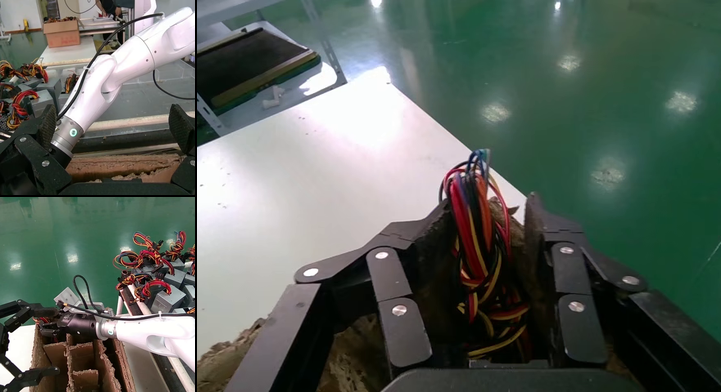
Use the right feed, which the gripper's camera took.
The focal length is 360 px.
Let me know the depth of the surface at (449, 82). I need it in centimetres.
207.5 cm from the camera.
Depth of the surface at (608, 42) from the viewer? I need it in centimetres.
It's about 207.2 cm away.
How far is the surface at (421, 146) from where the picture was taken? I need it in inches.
The camera is 26.5 in from the surface at (421, 146).
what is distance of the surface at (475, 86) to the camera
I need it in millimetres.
Depth: 1998 mm.
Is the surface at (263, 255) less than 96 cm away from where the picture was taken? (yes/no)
Yes
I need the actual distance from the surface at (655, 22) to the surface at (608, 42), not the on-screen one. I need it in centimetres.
34.9 cm
